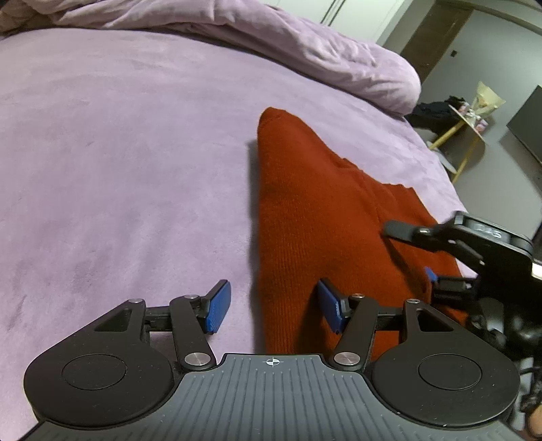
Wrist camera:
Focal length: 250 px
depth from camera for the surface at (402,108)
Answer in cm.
72.3 cm
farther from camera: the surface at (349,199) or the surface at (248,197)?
The surface at (248,197)
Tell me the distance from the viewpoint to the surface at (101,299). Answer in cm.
13.0 cm
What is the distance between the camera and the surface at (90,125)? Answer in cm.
21.3 cm
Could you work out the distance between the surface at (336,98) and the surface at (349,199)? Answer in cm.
49.5 cm
